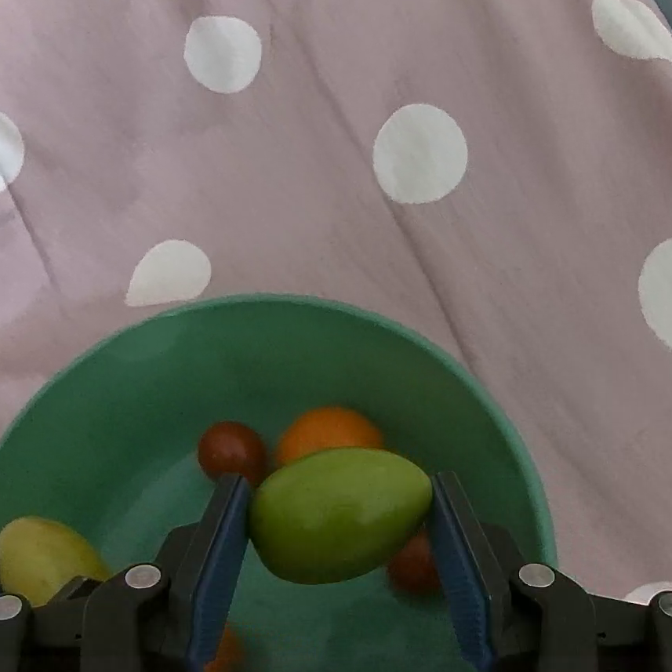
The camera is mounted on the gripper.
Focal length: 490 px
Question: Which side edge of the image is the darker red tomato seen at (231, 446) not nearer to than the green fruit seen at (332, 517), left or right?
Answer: right

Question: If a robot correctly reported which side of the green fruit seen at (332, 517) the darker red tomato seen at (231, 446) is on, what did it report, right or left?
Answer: left

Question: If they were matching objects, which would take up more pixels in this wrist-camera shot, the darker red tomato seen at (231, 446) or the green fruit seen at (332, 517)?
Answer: the green fruit

